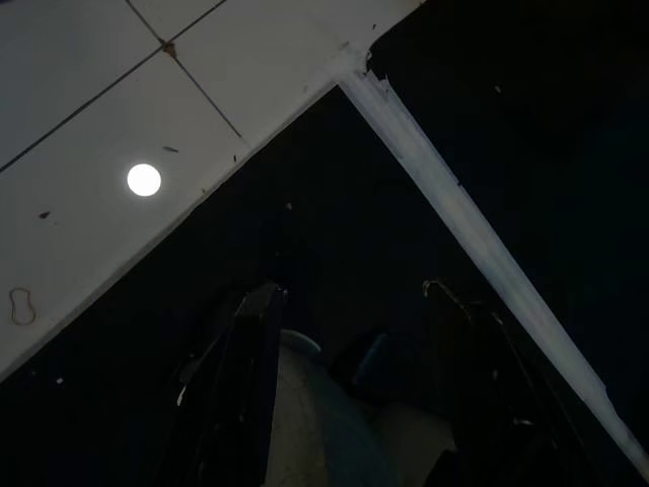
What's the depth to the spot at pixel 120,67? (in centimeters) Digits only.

56.9

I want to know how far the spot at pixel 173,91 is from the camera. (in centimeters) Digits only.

59.1

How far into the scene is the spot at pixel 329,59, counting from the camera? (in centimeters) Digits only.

64.1

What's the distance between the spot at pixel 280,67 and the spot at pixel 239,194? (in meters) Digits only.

0.203

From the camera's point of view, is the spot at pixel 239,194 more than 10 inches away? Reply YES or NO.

YES

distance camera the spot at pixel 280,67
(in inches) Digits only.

24.6

